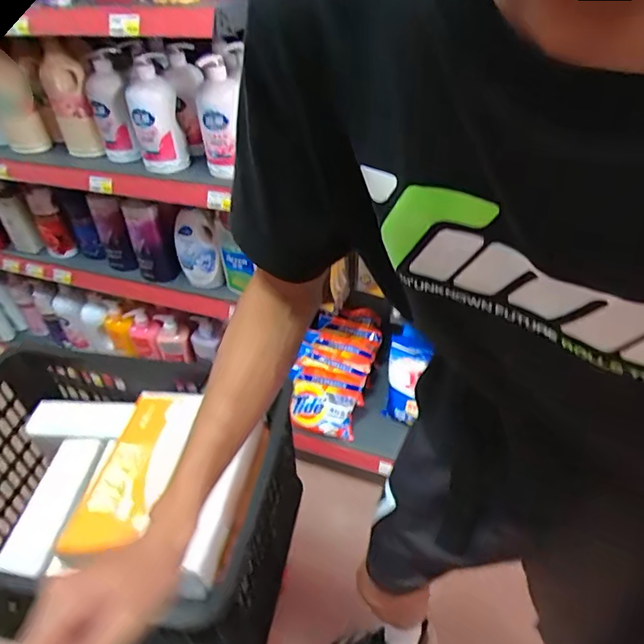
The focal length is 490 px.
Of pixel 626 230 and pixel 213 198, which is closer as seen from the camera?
pixel 626 230

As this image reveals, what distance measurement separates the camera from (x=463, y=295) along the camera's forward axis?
0.313 metres

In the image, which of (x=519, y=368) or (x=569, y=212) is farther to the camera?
(x=519, y=368)

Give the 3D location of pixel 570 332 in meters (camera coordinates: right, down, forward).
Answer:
(0.135, 0.006, 0.265)

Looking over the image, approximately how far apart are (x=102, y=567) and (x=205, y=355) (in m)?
0.986

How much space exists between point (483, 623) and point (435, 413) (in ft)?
2.809

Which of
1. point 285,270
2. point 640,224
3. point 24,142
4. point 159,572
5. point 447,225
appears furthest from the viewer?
point 24,142

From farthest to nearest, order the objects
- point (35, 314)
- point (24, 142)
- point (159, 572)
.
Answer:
1. point (35, 314)
2. point (24, 142)
3. point (159, 572)

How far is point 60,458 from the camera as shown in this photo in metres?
0.740

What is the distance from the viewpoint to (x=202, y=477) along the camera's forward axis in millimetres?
387

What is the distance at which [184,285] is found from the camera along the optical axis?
1.257 m

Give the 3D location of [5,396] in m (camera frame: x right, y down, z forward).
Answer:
(-0.527, 0.125, 0.812)

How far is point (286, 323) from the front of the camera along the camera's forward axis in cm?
45.2

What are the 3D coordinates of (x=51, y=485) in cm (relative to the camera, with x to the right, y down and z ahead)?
(-39.1, 23.7, 70.5)

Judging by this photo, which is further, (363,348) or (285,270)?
(363,348)

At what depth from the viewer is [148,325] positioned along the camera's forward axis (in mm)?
1384

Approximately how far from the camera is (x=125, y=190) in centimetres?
103.7

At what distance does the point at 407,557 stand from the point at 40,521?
0.500 metres

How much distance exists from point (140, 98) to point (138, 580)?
882mm

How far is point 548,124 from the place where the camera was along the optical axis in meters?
0.204

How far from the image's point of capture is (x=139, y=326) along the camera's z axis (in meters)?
1.381

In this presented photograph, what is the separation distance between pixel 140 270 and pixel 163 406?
0.705 metres

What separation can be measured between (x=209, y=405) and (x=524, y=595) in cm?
111.4
